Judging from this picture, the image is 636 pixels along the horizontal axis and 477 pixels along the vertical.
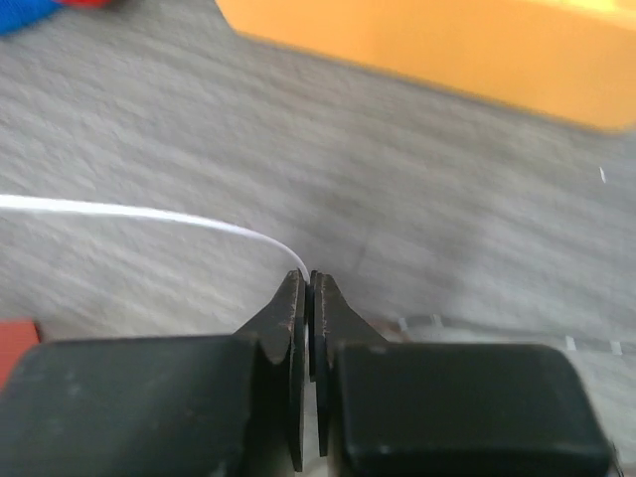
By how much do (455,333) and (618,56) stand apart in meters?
0.102

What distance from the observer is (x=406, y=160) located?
15.8 centimetres

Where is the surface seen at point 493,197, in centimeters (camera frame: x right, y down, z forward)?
(6.9, -1.6, 15.3)

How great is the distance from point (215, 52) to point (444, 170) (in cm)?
11.3

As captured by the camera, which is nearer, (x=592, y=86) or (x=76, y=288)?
(x=592, y=86)

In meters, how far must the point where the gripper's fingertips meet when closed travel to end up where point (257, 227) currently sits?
0.034

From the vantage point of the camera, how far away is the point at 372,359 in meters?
0.038

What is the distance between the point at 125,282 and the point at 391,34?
0.143 m

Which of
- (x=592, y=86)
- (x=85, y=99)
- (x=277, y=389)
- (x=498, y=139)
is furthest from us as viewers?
(x=85, y=99)

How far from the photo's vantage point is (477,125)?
0.157m

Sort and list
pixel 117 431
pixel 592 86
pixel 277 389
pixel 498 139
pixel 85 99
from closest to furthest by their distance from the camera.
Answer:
pixel 117 431 < pixel 277 389 < pixel 592 86 < pixel 498 139 < pixel 85 99

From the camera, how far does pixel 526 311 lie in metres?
0.147

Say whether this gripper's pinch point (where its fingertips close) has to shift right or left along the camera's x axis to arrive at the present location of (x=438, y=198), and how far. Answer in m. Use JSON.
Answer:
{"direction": "right", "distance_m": 0.050}

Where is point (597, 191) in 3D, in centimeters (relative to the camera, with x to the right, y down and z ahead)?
(10.8, -1.8, 15.0)

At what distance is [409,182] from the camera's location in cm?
15.7

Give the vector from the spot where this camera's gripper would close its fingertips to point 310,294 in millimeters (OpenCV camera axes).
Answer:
(0, 2, -10)

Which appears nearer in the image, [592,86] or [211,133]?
[592,86]

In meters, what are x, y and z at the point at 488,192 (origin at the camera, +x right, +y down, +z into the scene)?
(0.067, -0.018, 0.154)

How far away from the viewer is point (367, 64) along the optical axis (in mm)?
160

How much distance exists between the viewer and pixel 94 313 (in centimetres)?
16.4

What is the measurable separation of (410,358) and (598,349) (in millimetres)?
149

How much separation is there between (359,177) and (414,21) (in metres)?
0.059

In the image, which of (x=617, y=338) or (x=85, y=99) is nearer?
(x=617, y=338)

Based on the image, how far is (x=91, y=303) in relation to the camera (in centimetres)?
16.5

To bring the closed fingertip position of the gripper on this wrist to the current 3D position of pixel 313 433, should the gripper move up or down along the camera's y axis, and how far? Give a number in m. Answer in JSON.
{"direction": "down", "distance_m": 0.058}

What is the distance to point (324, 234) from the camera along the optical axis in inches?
6.23
